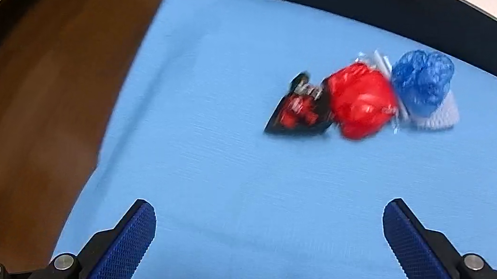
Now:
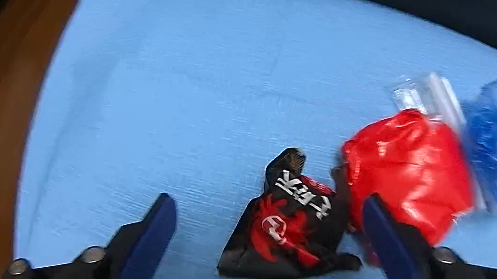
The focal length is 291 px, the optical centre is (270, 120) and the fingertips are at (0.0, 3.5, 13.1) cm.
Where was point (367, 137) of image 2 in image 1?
[339, 73]
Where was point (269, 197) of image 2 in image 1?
[292, 95]
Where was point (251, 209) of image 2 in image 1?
[283, 101]
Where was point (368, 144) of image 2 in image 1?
[339, 76]
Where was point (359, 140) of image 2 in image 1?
[335, 74]
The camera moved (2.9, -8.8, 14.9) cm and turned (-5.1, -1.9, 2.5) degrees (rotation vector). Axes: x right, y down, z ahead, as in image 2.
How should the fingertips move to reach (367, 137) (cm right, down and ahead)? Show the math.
Match in image 1: (339, 73)
Lens distortion: small
With the camera's turn undone = (339, 73) rotated by (5.1, 1.9, -2.5) degrees = (348, 42)
Parallax in y = 42 − 137 = -95 px
Pixels from centre = 42 − 120 = -78 px
Depth = (focal length × move down − pixels from centre × move ahead) / parallax = (291 × (-8.8) − (-78) × 14.9) / (-95) = (-2560.8 − (-1162.2)) / (-95) = -1398.6 / (-95) = 14.7 cm
Right of the camera ≈ 5.1 cm
Down from the camera ≈ 0.9 cm
From the fingertips = (right, down, depth) − fingertips = (5.1, 0.9, 14.7) − (0.0, 3.5, 13.1) = (5.1, -2.6, 1.6) cm
Would closing now pinch that exact spot? no
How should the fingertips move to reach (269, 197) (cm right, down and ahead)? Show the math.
Match in image 1: (292, 95)
Lens distortion: small
With the camera's turn undone = (292, 95) rotated by (5.1, 1.9, -2.5) degrees = (300, 67)
Parallax in y = 67 − 197 = -130 px
Pixels from centre = 67 − 120 = -53 px
Depth = (focal length × move down − pixels from centre × move ahead) / parallax = (291 × (-8.8) − (-53) × 14.9) / (-130) = (-2560.8 − (-789.7)) / (-130) = -1771.1 / (-130) = 13.6 cm
Right of the camera = (x − centre x) × depth / focal length = (269 − 270) × 13.6 / 291 = 0.0 cm
Down from the camera = (y − centre y) × depth / focal length = (197 − 120) × 13.6 / 291 = 3.6 cm
From the fingertips = (right, down, depth) − fingertips = (0.0, 3.6, 13.6) − (0.0, 3.5, 13.1) = (0.0, 0.1, 0.5) cm
Would closing now pinch that exact spot? yes
